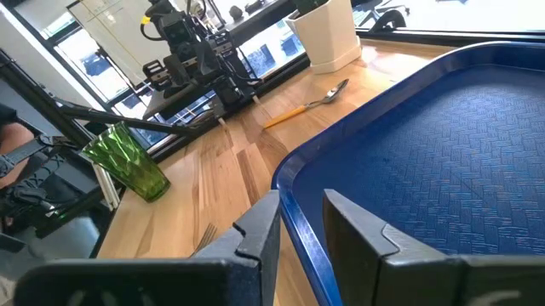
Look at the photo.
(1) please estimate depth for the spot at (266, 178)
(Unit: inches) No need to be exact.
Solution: It's about 17 in away.
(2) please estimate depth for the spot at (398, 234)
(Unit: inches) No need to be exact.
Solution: It's about 3 in away.
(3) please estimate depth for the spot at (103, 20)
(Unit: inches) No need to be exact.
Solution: It's about 108 in away.
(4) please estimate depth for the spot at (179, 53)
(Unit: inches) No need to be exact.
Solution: It's about 21 in away.
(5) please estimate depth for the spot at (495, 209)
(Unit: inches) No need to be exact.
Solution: It's about 9 in away.
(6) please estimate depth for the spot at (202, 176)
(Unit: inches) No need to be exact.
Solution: It's about 22 in away.
